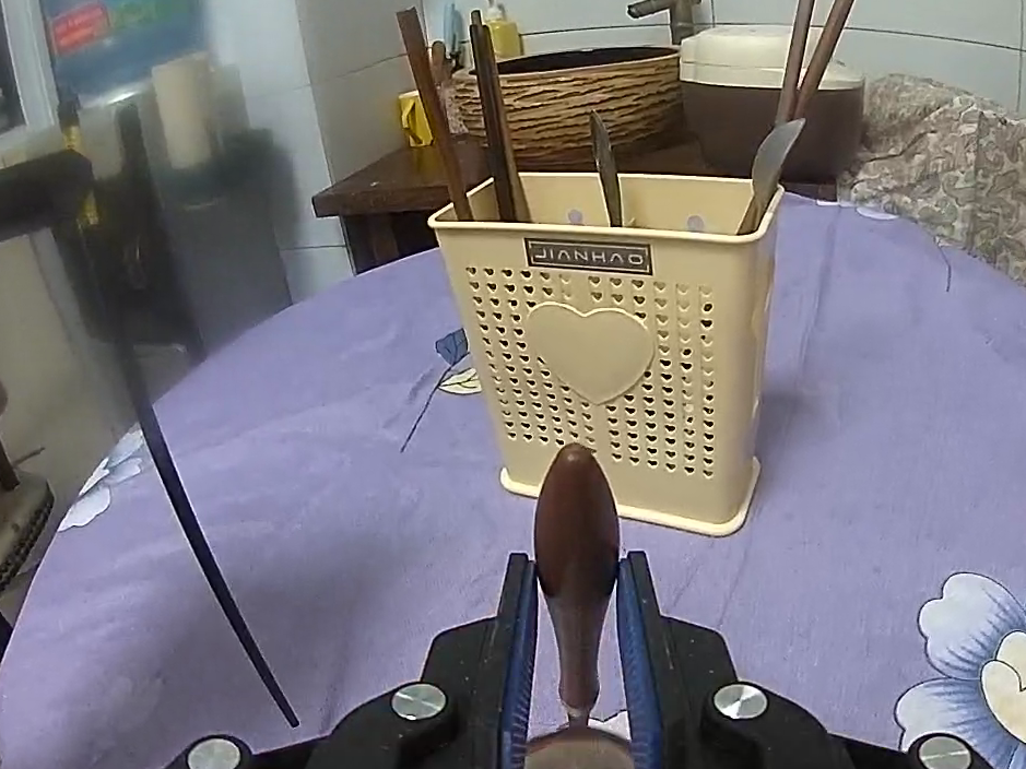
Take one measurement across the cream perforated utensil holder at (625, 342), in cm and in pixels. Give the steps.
Real size: about 13.3 cm
Opposite edges: (467, 334), (763, 360)
Size in pixels = sqrt((763 - 467)^2 + (360 - 334)^2) = 297 px
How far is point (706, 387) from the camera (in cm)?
27.2
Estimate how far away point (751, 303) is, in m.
0.246
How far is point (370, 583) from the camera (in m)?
0.316
